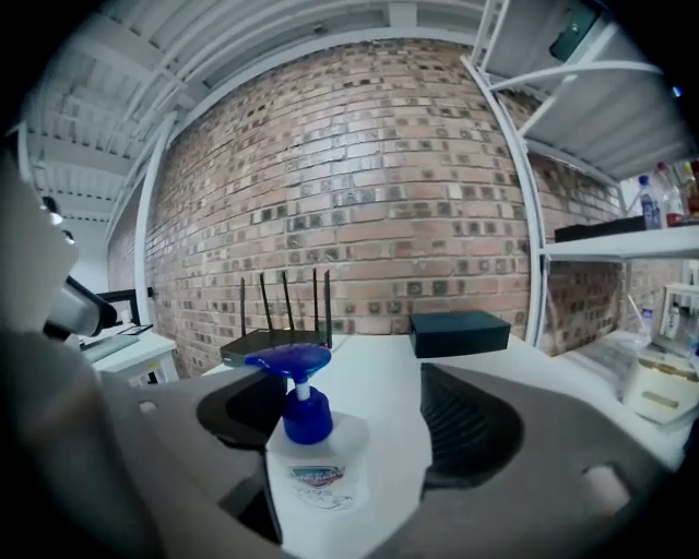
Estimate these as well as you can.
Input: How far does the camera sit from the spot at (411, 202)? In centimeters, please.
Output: ~46.1 centimeters.
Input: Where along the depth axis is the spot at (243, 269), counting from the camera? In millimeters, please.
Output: ~599 millimeters.
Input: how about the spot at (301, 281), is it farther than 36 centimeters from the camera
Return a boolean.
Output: True
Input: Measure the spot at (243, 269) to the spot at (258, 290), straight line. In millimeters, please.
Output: ~118 millimeters.
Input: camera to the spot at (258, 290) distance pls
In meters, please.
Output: ~0.589 meters.
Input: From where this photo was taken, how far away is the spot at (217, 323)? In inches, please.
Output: ~25.9 inches.
